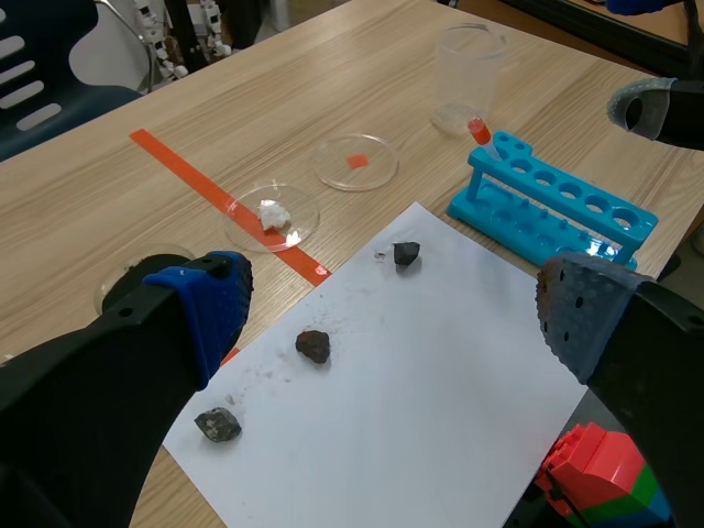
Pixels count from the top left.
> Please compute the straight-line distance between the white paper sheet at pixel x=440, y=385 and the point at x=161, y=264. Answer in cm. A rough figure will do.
26
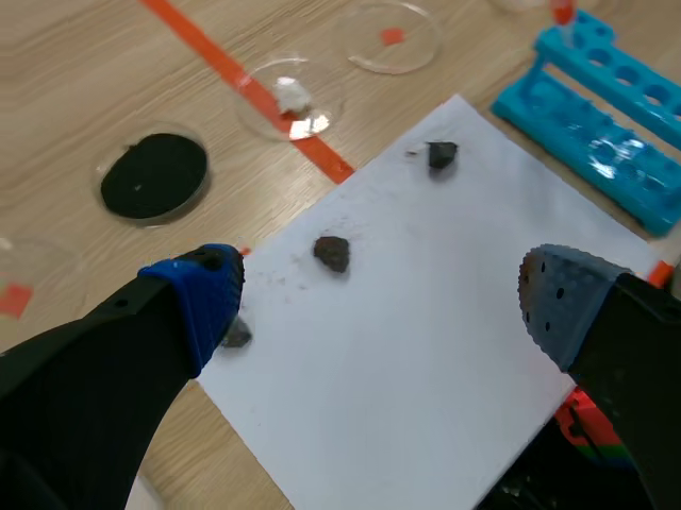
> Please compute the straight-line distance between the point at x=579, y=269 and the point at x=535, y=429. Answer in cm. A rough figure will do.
20
